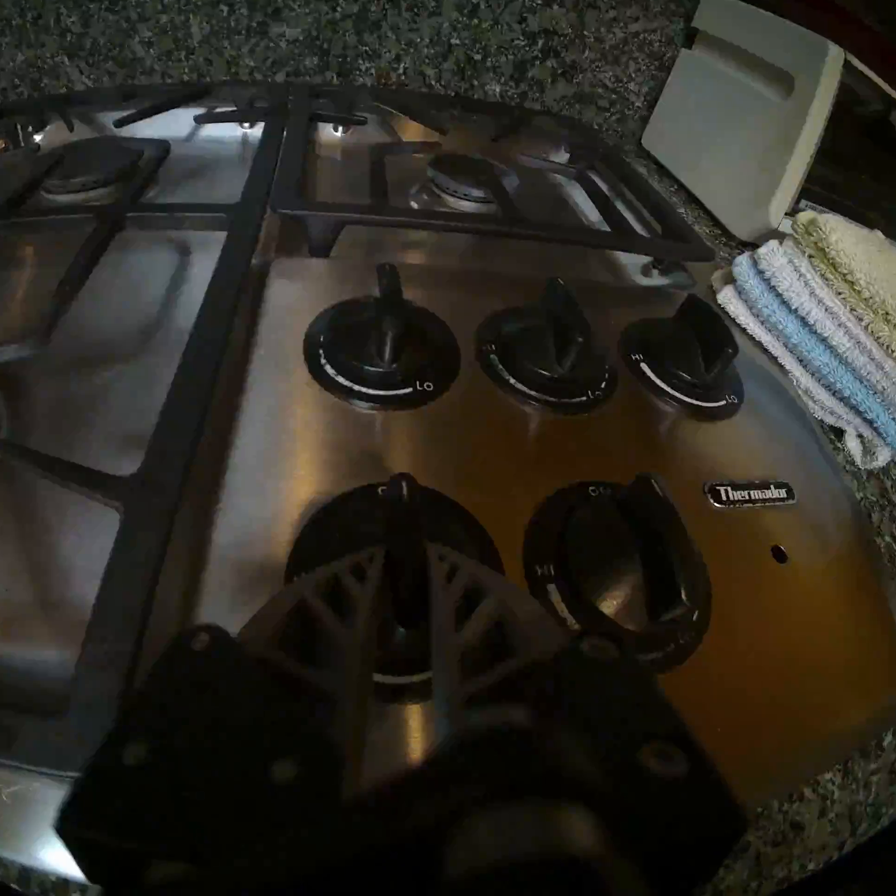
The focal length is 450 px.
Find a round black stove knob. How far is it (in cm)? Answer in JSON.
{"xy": [538, 353], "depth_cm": 19.3}
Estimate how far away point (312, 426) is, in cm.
17.1
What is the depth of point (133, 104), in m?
0.34
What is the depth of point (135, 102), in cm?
33.7
